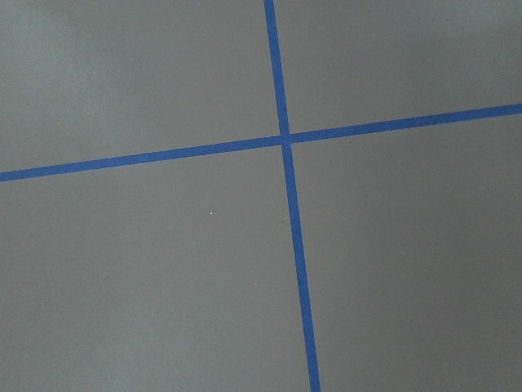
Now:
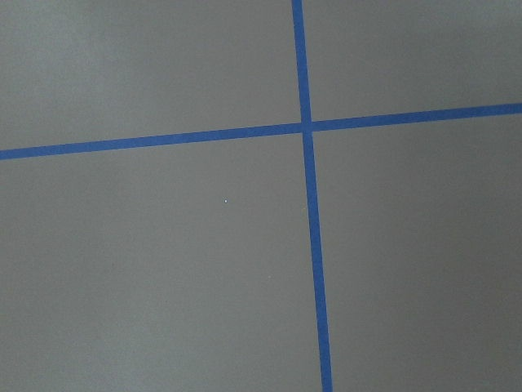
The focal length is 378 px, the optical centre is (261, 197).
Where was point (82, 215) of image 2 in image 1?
[75, 232]
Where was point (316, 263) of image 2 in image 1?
[299, 269]
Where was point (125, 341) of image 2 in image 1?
[120, 352]
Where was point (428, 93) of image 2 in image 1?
[399, 102]
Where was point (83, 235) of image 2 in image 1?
[77, 251]
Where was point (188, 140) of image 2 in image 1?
[173, 157]
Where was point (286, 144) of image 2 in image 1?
[267, 157]
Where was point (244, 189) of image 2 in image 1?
[228, 201]
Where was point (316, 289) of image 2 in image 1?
[300, 294]
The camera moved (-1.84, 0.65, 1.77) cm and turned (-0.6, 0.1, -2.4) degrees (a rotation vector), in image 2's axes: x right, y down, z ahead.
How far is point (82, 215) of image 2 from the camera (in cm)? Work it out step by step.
Match in image 1: (75, 232)
Lens distortion: small
With the camera's turn undone = (75, 232) rotated by (0.6, -0.1, 2.4) degrees = (73, 220)
Shift in x = 73 - 82 = -9 px, too small to triangulate
Depth ≈ 39.5 cm
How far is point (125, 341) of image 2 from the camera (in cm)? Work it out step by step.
Match in image 1: (120, 352)
Lens distortion: small
With the camera's turn undone = (120, 352) rotated by (0.6, -0.1, 2.4) degrees = (114, 341)
Shift in x = 114 - 125 = -11 px
Pixels from centre = 114 - 261 = -147 px
Depth = (focal length · move right - pixels from centre · move ahead) / shift = (378 · (-1.84) - (-147) · 1.77) / (-11) = (-695.52 - (-260.19)) / (-11) = -435.33 / (-11) = 39.6 cm
